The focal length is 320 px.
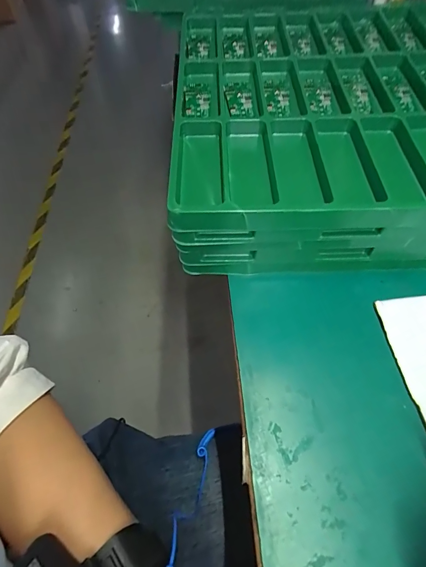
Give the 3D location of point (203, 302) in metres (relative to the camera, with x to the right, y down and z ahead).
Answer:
(-0.032, 0.061, 1.061)

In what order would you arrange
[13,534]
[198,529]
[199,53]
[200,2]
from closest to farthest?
[13,534] < [198,529] < [199,53] < [200,2]

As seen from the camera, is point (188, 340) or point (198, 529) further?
point (188, 340)

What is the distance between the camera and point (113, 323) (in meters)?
1.140

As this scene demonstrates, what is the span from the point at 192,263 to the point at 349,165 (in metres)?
0.194

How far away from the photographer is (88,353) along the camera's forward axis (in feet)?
3.677

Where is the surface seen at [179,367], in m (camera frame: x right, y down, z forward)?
(-0.110, 0.276, 1.059)

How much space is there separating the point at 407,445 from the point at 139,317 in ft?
3.186

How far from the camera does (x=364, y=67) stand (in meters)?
0.374

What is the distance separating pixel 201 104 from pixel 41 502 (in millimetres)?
367

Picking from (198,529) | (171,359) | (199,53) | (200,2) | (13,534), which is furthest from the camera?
(171,359)

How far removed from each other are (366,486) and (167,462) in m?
0.225

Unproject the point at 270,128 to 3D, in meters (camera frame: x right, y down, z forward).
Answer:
(0.054, -0.147, 0.307)

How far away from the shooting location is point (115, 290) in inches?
45.71

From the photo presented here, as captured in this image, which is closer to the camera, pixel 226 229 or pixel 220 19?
pixel 226 229

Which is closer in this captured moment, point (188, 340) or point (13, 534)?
point (13, 534)

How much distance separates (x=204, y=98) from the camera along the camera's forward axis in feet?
1.107

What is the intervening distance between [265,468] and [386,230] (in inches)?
8.05

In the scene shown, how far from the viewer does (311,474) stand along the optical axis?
8.83 inches

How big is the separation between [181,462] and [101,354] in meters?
0.828

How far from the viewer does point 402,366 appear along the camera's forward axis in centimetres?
25.9

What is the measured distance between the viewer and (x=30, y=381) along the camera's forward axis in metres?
0.270

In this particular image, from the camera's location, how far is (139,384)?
3.513 feet
